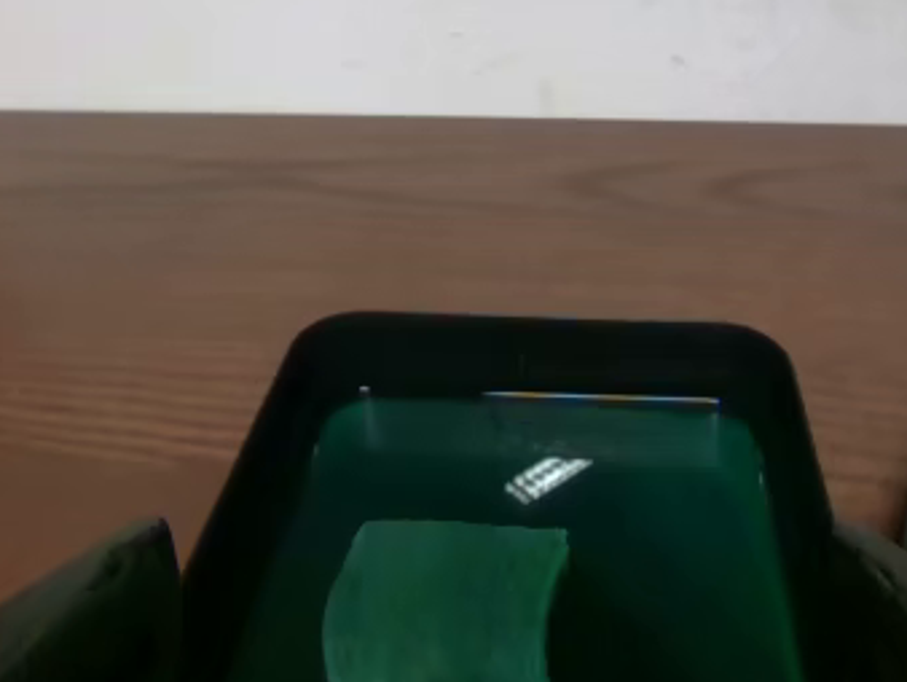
Up or down in image to aim the fingers at the green sponge at pixel (446, 583): Down.
the green sponge at pixel (446, 583) horizontal side vs hand: Left.
the green sponge at pixel (446, 583) forward distance from tips along the gripper's axis: 133mm.
